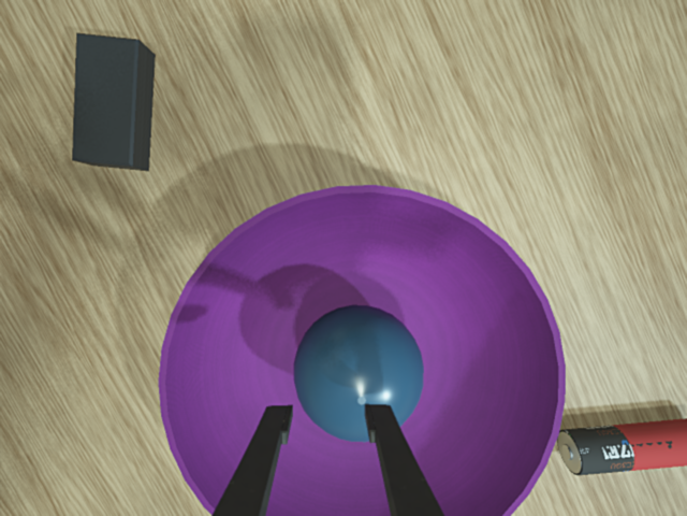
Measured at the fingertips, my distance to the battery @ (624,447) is 6 in.
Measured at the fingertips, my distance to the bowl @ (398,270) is 3 in.
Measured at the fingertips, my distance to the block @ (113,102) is 6 in.
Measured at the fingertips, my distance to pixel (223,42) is 7 in.
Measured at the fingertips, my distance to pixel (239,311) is 3 in.
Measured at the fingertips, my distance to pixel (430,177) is 5 in.
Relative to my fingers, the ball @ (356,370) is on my right.
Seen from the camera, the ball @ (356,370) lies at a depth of 5 in.
